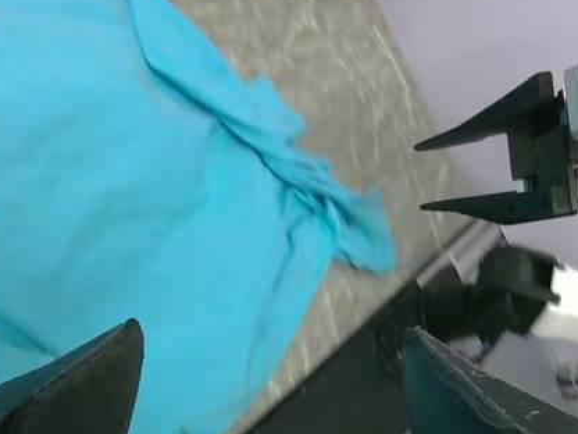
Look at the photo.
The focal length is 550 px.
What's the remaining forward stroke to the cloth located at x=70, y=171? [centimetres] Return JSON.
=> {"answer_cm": 22.0}
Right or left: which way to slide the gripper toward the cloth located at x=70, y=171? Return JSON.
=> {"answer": "left"}
